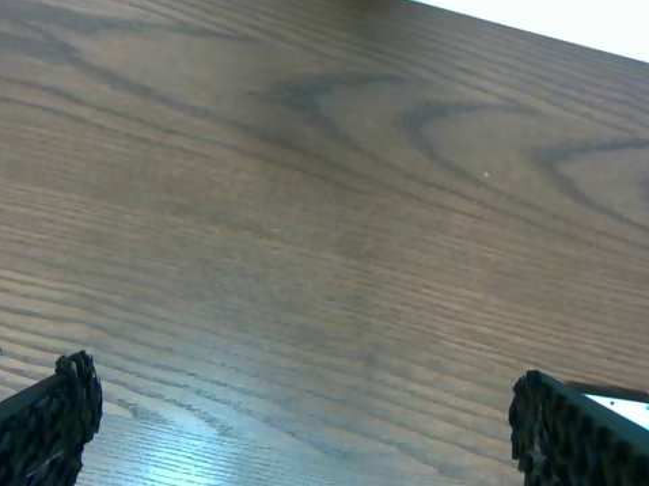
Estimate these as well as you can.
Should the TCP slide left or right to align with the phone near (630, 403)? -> right
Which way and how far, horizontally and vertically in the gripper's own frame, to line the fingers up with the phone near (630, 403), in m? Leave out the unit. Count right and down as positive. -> [0.241, 0.178]
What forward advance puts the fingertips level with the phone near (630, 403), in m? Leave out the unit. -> 0.168
